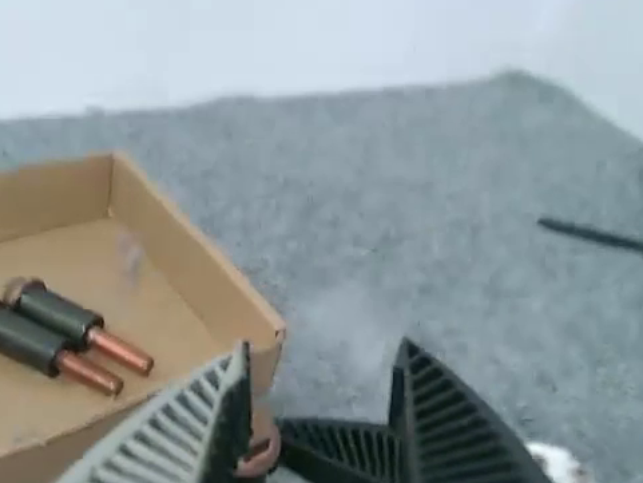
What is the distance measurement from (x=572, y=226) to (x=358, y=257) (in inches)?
6.67

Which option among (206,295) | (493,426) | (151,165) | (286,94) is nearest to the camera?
(493,426)

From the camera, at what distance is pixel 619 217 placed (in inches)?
17.61

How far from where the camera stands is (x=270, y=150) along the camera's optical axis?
0.429 m

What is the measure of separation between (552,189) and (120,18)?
13.48 inches

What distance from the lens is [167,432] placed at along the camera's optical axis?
9.8cm

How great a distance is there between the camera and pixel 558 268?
0.382 meters

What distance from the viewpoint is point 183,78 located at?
0.491 metres

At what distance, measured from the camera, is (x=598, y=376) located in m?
0.313

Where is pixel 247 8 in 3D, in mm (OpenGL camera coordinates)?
(-60, 188, -498)

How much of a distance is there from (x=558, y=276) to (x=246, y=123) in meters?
0.242

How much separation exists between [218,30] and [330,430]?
40.5 centimetres

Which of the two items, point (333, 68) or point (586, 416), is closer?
point (586, 416)

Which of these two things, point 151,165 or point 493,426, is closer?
point 493,426

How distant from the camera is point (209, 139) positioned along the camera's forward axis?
1.393ft

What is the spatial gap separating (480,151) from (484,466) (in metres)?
0.426

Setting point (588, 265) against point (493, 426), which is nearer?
point (493, 426)

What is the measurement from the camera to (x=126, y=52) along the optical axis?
461 mm

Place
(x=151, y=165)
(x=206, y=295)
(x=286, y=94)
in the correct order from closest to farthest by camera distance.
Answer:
(x=206, y=295) → (x=151, y=165) → (x=286, y=94)

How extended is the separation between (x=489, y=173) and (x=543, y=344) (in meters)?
0.175

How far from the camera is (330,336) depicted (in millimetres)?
298

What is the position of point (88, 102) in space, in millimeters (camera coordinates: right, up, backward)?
(-165, 99, -434)

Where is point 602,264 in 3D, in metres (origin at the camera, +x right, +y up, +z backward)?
(0.182, -0.015, -0.394)
